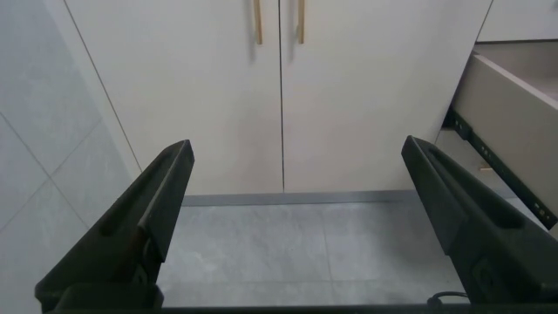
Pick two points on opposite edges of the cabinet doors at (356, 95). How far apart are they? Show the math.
Actual size ≈ 39.1 cm
Opposite edges: (282, 95), (452, 95)
Size in pixels = 452 − 282 = 170 px
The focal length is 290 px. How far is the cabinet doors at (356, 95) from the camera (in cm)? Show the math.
Distance from the camera = focal length × actual size ÷ size in pixels = 290 × 39.1 ÷ 170 = 66.7 cm
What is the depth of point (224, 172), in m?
0.800
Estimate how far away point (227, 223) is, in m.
0.913
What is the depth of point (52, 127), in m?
0.518
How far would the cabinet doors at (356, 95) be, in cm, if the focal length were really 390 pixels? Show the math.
Distance from the camera = focal length × actual size ÷ size in pixels = 390 × 39.1 ÷ 170 = 89.7 cm
